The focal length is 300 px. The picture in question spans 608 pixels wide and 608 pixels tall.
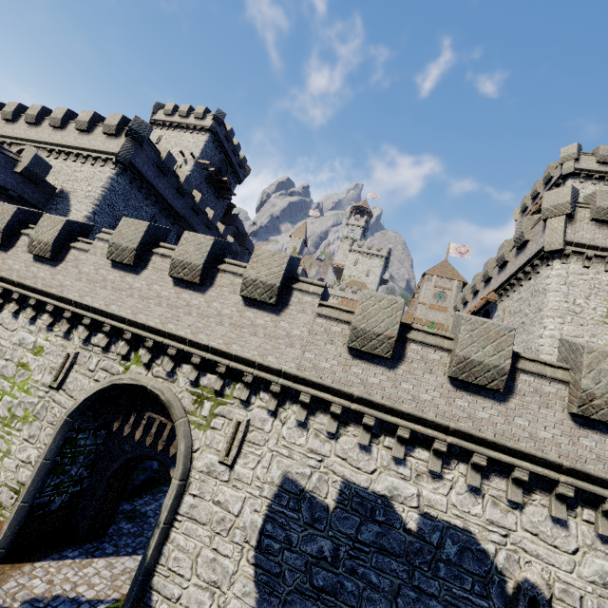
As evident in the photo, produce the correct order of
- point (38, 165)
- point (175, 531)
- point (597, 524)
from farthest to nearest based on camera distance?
point (38, 165)
point (175, 531)
point (597, 524)

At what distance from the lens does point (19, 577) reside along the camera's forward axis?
943 cm

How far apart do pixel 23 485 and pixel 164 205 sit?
2439 cm

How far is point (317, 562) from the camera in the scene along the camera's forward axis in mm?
8281

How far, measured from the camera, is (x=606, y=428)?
7.77 metres

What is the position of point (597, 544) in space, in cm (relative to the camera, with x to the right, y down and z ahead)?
(718, 590, 745)

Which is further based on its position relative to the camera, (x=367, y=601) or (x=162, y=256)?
(x=162, y=256)

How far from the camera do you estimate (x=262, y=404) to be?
989 cm

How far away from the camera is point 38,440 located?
10.8 metres

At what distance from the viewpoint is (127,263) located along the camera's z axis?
11.7 metres

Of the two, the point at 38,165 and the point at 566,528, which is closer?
the point at 566,528

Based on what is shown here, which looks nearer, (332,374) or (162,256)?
(332,374)

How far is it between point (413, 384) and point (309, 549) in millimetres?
5423

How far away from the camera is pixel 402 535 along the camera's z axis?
8164 millimetres

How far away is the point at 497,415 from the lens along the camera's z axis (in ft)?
27.1

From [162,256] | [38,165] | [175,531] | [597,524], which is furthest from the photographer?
[38,165]

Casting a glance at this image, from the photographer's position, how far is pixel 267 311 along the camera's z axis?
10398 mm

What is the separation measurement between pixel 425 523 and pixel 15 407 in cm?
1457

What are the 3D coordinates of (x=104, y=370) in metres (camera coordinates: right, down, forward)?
(-7.41, 2.48, 11.27)

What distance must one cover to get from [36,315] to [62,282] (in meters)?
1.89

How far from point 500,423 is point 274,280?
770 centimetres

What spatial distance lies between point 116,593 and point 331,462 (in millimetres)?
8596

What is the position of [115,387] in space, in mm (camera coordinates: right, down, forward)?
(-6722, 2963, 10836)
